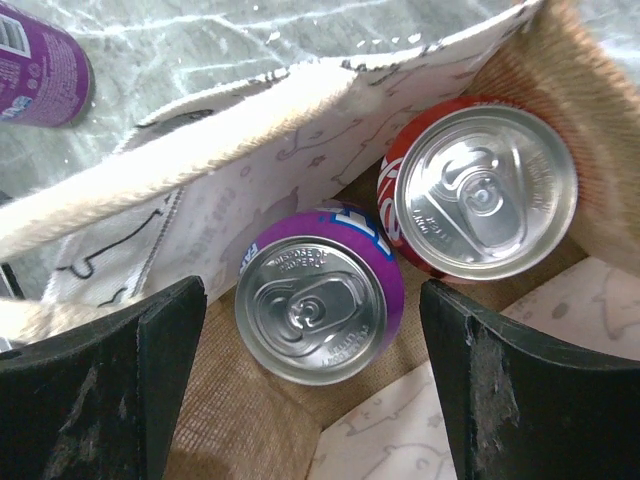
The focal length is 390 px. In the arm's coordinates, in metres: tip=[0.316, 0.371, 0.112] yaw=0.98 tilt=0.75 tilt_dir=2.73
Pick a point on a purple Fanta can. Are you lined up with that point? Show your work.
Purple Fanta can: at (321, 290)
Where the gripper would land if lowered straight down: (319, 281)
Error right in the picture ≈ 0.003 m
Error up in the picture ≈ 0.001 m
Picture right, in the arm's axes = (cos(yaw), sin(yaw)) = (cos(0.98), sin(0.98)) = (0.557, 0.830)
Picture up, in the arm's axes = (-sin(yaw), cos(yaw)) = (-0.830, 0.557)
Move = error right × picture right + error up × picture up = 0.003 × (0.557, 0.830) + 0.001 × (-0.830, 0.557) = (0.001, 0.003) m
Target = tip + move = (0.316, 0.371) + (0.001, 0.003) = (0.317, 0.374) m
Length of the move = √(0.001² + 0.003²) = 0.003 m
Lined up (within 0.02 m)? 0.003 < 0.02, so yes
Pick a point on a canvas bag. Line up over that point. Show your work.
Canvas bag: at (530, 70)
Where the gripper would land if lowered straight down: (319, 281)
Error right in the picture ≈ 0.060 m
Error up in the picture ≈ 0.067 m
Picture right, in the arm's axes = (cos(yaw), sin(yaw)) = (cos(0.98), sin(0.98)) = (0.557, 0.830)
Picture up, in the arm's axes = (-sin(yaw), cos(yaw)) = (-0.830, 0.557)
Move = error right × picture right + error up × picture up = 0.060 × (0.557, 0.830) + 0.067 × (-0.830, 0.557) = (-0.022, 0.087) m
Target = tip + move = (0.316, 0.371) + (-0.022, 0.087) = (0.294, 0.458) m
Length of the move = √((-0.022)² + 0.087²) = 0.090 m
Lined up to begin with (within 0.02 m)? 0.090 ≥ 0.02, so no
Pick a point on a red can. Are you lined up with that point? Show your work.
Red can: at (478, 179)
Where the gripper would land if lowered straight down: (319, 281)
Error right in the picture ≈ 0.052 m
Error up in the picture ≈ 0.039 m
Picture right, in the arm's axes = (cos(yaw), sin(yaw)) = (cos(0.98), sin(0.98)) = (0.557, 0.830)
Picture up, in the arm's axes = (-sin(yaw), cos(yaw)) = (-0.830, 0.557)
Move = error right × picture right + error up × picture up = 0.052 × (0.557, 0.830) + 0.039 × (-0.830, 0.557) = (-0.003, 0.065) m
Target = tip + move = (0.316, 0.371) + (-0.003, 0.065) = (0.313, 0.436) m
Length of the move = √((-0.003)² + 0.065²) = 0.065 m
Lined up (within 0.02 m)? 0.065 ≥ 0.02, so no
